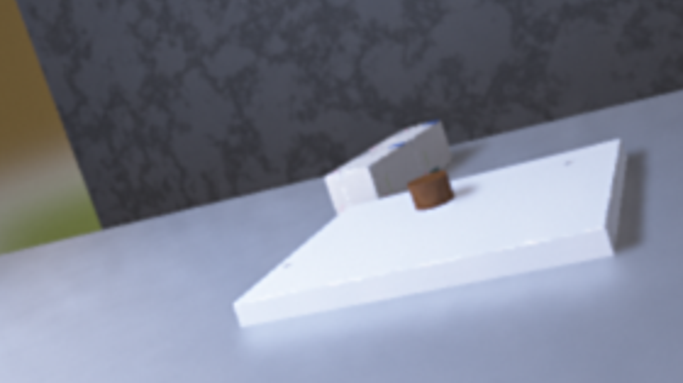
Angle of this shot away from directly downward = 80°
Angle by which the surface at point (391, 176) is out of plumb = 0°
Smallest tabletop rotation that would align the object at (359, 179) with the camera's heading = 33°
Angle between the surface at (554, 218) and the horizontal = 0°
